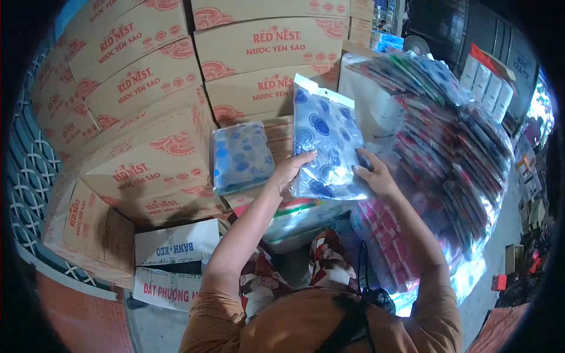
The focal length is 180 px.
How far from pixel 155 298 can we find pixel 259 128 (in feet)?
2.783

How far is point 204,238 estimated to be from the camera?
2.136 ft

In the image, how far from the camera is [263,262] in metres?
0.621

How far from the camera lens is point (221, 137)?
0.665m

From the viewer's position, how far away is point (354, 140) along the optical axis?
433 millimetres

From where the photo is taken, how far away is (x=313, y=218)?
74.2 centimetres

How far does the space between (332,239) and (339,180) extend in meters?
0.355

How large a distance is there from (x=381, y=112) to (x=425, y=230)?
15.68 inches

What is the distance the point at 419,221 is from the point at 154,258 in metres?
0.952

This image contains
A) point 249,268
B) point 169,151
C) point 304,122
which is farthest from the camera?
point 249,268

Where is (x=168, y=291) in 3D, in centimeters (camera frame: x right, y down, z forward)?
(-46.3, 46.1, 49.1)

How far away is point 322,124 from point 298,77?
147mm

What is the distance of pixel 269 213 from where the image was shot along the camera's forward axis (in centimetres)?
36.7

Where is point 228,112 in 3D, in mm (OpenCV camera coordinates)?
(-255, -282, 755)

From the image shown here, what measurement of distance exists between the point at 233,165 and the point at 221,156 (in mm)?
65

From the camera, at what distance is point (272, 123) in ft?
2.525

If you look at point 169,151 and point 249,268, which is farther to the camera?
point 249,268

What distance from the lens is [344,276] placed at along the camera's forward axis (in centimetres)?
50.3

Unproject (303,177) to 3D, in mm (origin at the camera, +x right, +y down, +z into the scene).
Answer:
(36, 5, 362)

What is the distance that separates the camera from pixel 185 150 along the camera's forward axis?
0.472 m

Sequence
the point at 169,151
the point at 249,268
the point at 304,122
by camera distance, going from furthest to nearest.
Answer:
the point at 249,268, the point at 169,151, the point at 304,122
